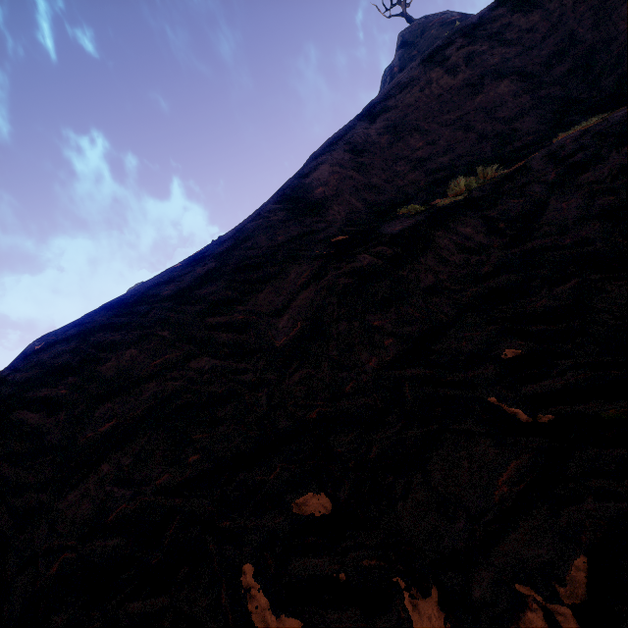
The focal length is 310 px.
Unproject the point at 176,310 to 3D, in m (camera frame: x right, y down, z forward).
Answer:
(-2.81, -0.07, 6.39)

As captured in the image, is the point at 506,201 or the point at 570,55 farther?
the point at 570,55

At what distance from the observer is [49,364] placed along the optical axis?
5.58 m

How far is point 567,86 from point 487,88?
215cm

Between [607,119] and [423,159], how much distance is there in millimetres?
4283

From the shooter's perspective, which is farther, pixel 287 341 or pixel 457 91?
pixel 457 91

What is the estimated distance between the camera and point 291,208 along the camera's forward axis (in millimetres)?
9164

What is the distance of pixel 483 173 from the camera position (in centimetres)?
770

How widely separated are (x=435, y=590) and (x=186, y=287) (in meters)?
6.65

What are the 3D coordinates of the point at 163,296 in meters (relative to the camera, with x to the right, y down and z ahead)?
(-3.34, -0.38, 6.97)

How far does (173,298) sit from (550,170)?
318 inches

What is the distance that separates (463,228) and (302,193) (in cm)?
521

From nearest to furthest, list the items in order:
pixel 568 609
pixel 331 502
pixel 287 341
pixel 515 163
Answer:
pixel 568 609 → pixel 331 502 → pixel 287 341 → pixel 515 163

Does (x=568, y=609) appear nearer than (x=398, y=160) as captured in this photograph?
Yes

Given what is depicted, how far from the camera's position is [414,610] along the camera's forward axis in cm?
223

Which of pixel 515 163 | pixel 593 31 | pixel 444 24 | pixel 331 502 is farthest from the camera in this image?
pixel 444 24

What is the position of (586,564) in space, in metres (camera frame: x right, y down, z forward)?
(1.88, 1.73, 2.17)

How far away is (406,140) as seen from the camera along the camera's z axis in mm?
10305

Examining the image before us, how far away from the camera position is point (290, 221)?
8.70m

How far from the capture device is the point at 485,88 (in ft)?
32.8

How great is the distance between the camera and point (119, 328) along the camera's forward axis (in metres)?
6.19

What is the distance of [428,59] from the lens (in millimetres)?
11688

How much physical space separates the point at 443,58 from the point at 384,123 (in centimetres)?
331
